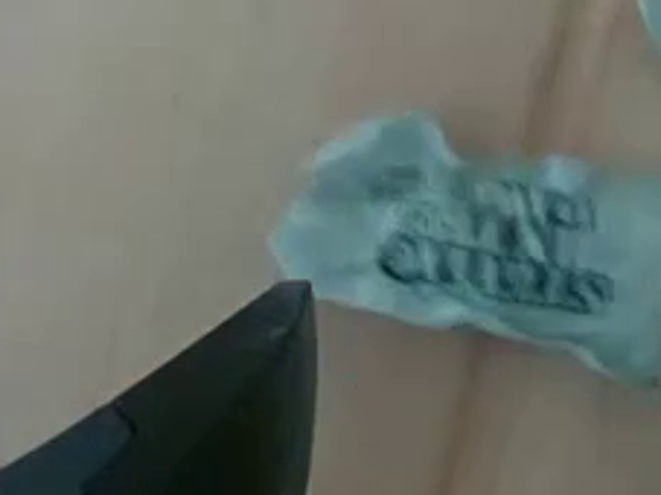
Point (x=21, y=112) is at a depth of 150 millimetres.
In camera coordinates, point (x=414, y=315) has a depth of 131 millimetres.
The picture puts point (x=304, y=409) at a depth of 99 millimetres.
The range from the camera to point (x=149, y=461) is 68 millimetres.
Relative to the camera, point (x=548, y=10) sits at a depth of 131 millimetres.
